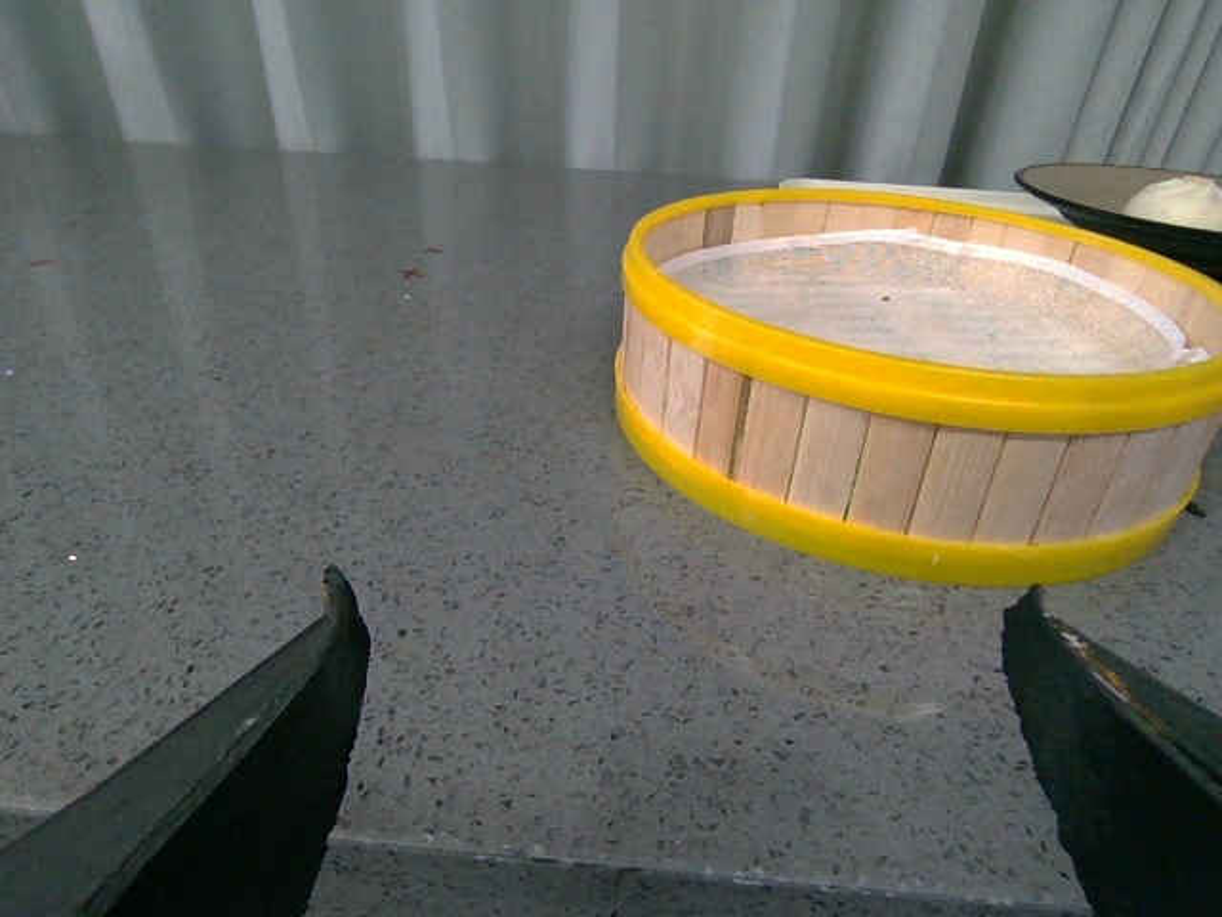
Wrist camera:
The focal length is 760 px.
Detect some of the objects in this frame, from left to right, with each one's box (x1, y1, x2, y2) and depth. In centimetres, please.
1. round wooden tray: [617, 189, 1222, 586]; 21.3 cm
2. white round food: [1123, 176, 1222, 231]; 39.1 cm

